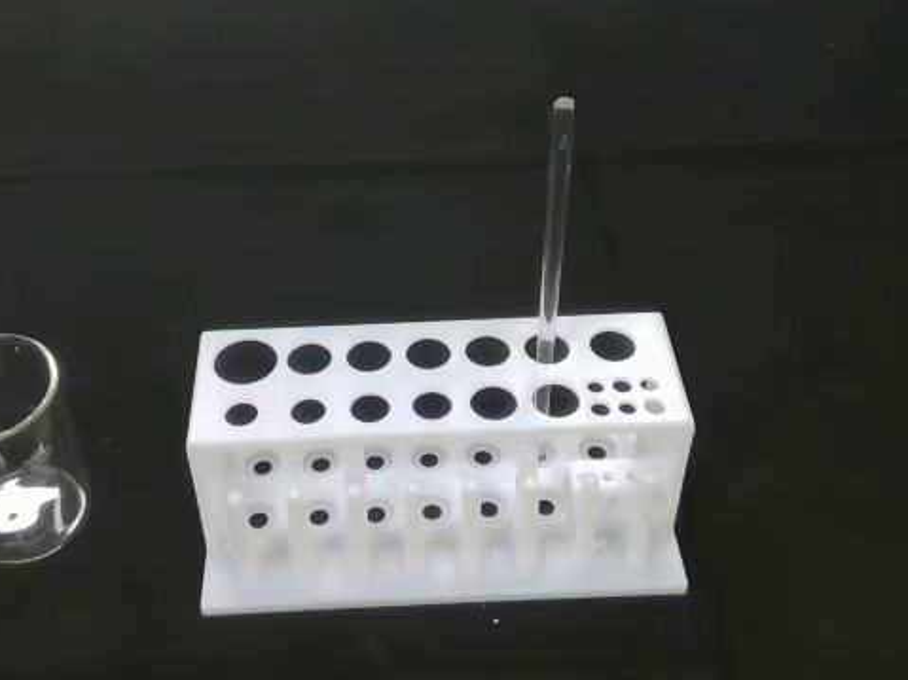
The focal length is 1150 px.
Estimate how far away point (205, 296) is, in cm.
71.5
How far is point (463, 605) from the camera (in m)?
0.552
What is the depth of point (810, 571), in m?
0.564
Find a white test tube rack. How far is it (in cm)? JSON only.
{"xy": [442, 482], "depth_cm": 55.0}
